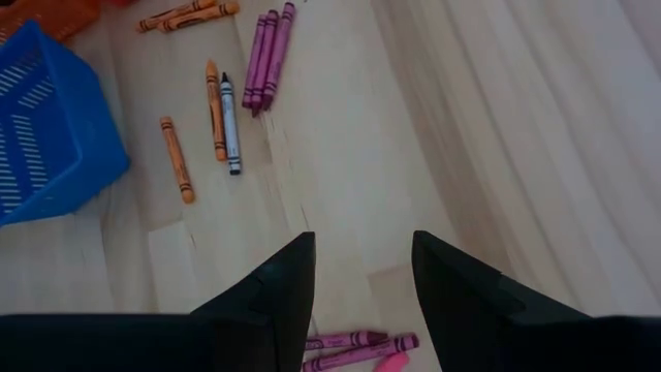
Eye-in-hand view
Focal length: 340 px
Sweeping a sheet leftward across the whole view, which ends up covered first: the magenta crayon near (394,346) or the pink crayon near (283,32)?
The magenta crayon
Which piece, left or right, would the magenta crayon near (394,346) land in if the picture were sliced top to bottom at a point between the pink crayon near (283,32) and the magenta crayon near (394,346)?
Right
After turning this image 90 degrees to the left, is the orange basket near (63,16) in the bottom or top half?
Bottom
Suppose the image were accidentally flipped left-to-right. On which side of centre would the orange basket near (63,16) then be, right or left?
Right
